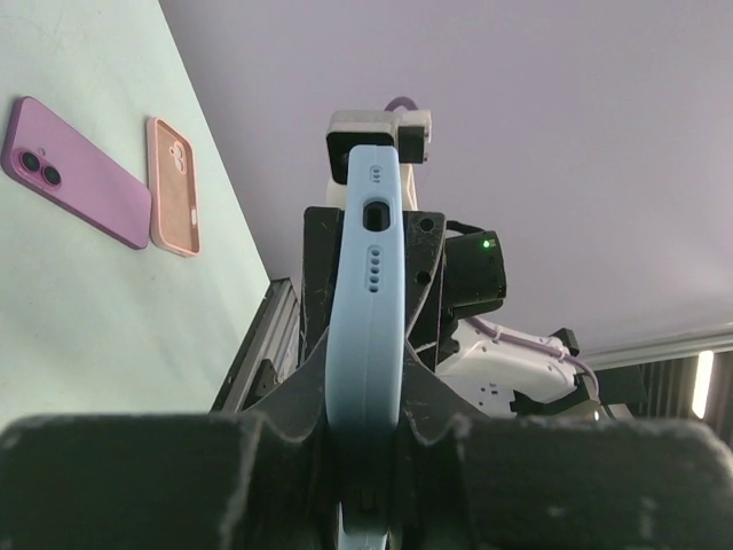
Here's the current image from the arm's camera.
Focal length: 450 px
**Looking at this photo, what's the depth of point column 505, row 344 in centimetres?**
About 46.0 centimeters

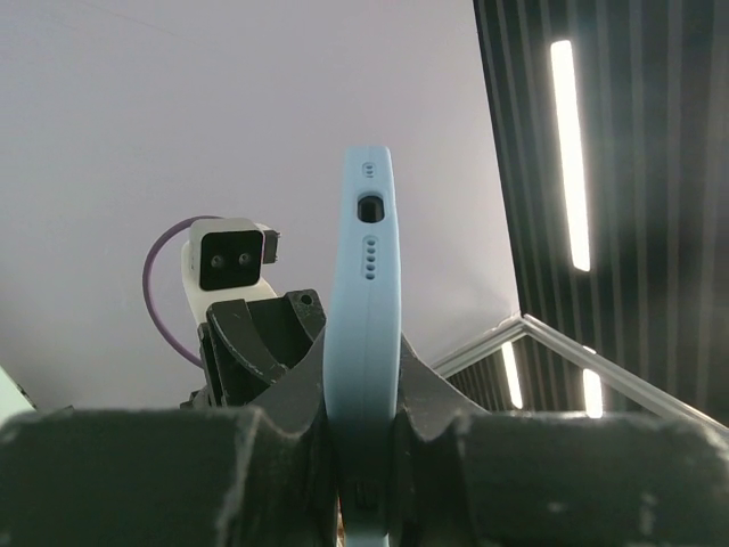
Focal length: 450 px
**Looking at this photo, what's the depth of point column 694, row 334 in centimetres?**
About 206.4 centimeters

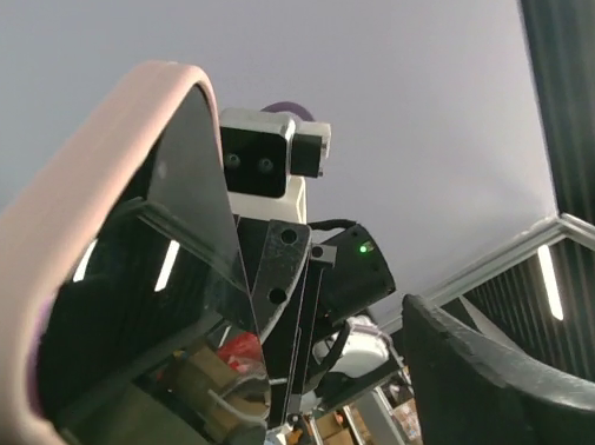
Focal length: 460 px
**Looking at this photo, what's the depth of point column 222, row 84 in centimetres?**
About 70.9 centimeters

